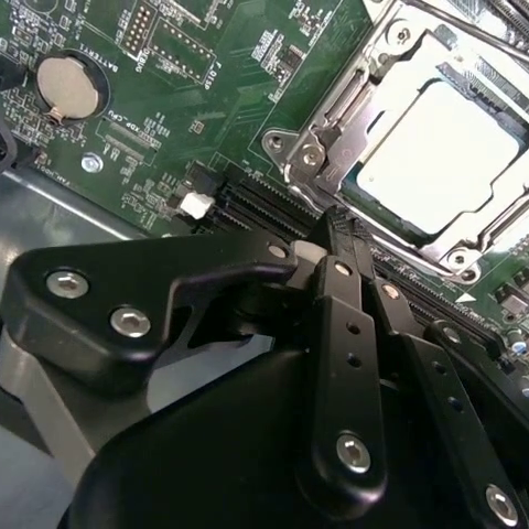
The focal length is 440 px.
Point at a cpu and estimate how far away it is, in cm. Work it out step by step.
Position in the image: (439, 155)
Edges: (399, 215), (481, 109)
Size in pixels = √((481 - 399)² + (215 - 109)²) = 134 px
Actual size ≈ 4.3 cm
Depth = focal length · actual size / size in pixels = 440 · 4.3 / 134 = 14.1 cm
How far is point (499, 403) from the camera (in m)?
0.099
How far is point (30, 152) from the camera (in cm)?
15.7
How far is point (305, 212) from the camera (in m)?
0.168
